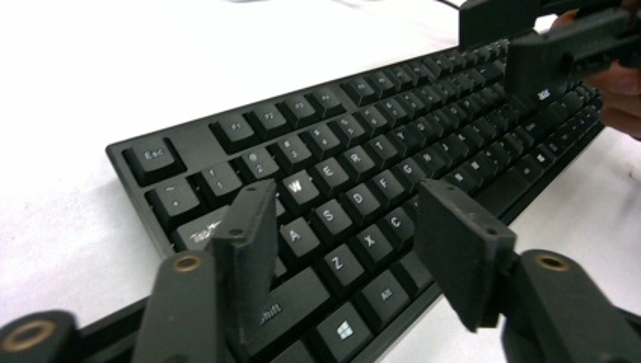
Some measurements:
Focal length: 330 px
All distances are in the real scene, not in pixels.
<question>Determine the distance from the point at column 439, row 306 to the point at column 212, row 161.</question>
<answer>Around 0.127 m</answer>
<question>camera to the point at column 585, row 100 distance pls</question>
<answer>Around 0.299 m</answer>
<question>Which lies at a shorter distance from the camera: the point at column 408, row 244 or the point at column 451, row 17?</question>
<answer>The point at column 408, row 244</answer>
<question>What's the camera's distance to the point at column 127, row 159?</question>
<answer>Around 0.132 m</answer>
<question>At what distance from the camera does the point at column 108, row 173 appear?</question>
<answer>Around 0.145 m</answer>
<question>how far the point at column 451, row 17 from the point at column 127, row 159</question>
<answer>Around 0.359 m</answer>
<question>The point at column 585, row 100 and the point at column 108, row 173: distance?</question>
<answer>Around 0.378 m</answer>
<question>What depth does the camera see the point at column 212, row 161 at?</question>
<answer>Around 0.144 m</answer>
